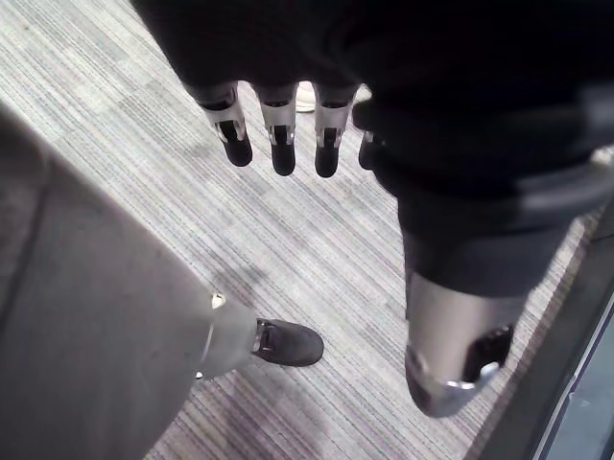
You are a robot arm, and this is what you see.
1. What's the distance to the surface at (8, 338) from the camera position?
105 mm
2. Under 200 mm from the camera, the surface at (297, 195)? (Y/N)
N
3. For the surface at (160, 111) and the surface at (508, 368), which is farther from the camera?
The surface at (160, 111)
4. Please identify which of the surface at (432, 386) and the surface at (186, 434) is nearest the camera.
The surface at (432, 386)
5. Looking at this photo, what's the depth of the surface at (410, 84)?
60 mm
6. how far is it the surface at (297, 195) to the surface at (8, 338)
493 mm
